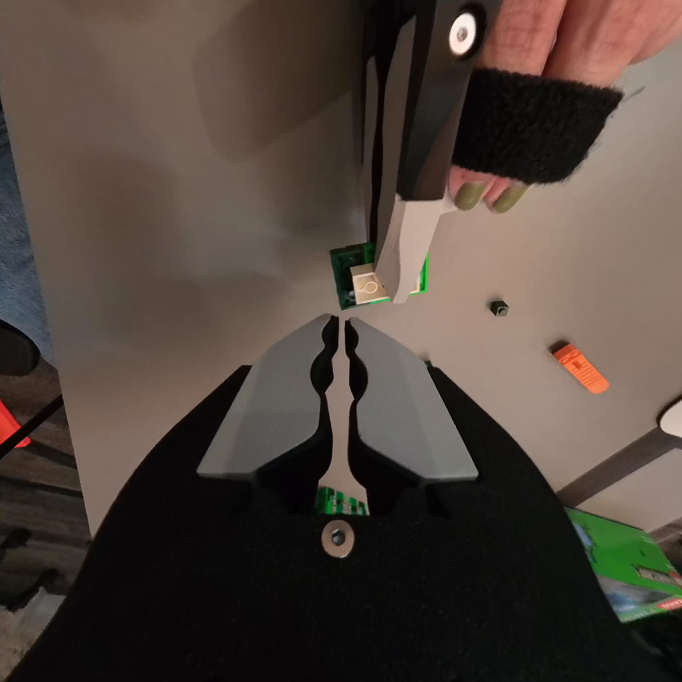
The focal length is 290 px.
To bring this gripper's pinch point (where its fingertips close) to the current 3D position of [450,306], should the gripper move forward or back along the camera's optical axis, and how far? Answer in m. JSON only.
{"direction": "forward", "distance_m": 0.078}

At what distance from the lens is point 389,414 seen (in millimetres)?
78

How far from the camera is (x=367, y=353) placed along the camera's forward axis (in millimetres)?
101

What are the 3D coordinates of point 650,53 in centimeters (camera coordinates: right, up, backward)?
(9.5, 8.8, -8.7)

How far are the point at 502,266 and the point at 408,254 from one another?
5.19 inches

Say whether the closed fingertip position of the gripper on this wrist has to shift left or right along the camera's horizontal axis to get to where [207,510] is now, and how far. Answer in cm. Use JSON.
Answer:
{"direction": "left", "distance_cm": 2.7}

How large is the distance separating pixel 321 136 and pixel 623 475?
471 mm

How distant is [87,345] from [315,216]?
0.227 m

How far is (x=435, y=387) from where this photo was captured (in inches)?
3.43

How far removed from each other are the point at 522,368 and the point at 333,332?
21.3cm

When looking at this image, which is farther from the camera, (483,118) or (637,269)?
(637,269)

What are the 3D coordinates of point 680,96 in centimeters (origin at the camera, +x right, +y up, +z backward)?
(17.9, 12.9, -15.1)

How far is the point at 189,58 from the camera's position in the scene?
147 millimetres

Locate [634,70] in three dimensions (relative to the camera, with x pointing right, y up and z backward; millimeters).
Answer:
(150, 138, -146)

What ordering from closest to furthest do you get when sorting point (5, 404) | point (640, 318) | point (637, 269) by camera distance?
point (637, 269), point (640, 318), point (5, 404)

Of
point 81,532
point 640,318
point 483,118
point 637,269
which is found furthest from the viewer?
point 81,532

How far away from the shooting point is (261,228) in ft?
0.631

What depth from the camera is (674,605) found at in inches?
13.69

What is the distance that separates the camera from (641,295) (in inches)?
8.36

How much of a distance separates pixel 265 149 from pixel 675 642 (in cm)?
327.5

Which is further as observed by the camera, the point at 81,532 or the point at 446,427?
the point at 81,532

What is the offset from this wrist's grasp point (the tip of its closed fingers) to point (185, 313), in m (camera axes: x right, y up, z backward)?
(-0.124, 0.013, -0.086)

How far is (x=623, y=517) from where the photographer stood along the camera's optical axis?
38.9 centimetres

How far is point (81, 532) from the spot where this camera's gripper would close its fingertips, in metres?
2.796

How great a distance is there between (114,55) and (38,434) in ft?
6.469

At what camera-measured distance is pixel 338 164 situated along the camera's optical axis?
0.562 ft

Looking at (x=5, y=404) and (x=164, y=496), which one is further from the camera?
(x=5, y=404)
